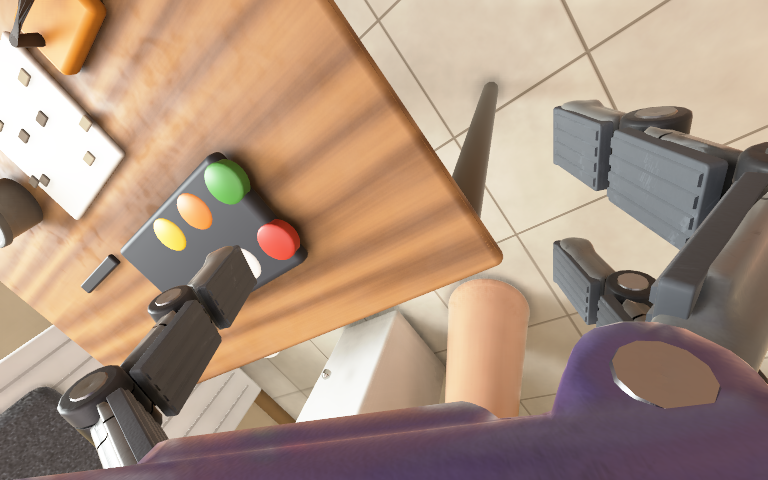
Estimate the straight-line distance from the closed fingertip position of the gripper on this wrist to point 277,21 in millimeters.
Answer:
228

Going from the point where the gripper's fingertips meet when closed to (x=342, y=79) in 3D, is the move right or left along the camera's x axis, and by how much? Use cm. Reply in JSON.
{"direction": "left", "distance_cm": 3.7}

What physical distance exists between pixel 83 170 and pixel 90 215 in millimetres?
82

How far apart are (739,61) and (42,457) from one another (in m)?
2.262

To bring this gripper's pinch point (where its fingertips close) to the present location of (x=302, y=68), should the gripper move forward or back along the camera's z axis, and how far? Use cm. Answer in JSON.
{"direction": "forward", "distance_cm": 14.1}

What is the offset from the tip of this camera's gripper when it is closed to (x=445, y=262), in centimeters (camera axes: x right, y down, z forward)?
(5.7, 2.4, 19.9)

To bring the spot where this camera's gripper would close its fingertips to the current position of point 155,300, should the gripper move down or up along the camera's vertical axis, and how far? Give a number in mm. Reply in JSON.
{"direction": "down", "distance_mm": 23}

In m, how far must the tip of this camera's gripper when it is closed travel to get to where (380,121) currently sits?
0.174

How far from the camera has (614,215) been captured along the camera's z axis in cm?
109.4

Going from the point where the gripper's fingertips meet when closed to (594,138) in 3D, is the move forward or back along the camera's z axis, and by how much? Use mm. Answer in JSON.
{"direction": "back", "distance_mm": 49}

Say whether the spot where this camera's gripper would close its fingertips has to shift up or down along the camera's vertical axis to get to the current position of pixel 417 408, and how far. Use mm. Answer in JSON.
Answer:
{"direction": "down", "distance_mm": 22}

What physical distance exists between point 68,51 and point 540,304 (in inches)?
55.54

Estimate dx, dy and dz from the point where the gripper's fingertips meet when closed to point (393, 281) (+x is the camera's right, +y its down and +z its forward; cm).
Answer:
(0.7, 4.7, 23.1)

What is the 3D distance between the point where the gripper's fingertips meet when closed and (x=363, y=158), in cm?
18.3

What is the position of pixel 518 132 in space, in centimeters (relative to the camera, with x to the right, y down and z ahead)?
(40.0, -32.0, 105.0)

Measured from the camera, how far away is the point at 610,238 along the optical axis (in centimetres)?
113.4

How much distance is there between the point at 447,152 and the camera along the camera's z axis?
114.2cm

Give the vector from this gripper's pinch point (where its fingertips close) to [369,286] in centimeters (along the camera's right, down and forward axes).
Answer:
(-2.0, 5.4, 24.5)

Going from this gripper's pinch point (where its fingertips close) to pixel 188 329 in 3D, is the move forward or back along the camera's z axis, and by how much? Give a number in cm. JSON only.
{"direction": "back", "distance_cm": 3.5}

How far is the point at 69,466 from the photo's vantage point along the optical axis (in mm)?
1176
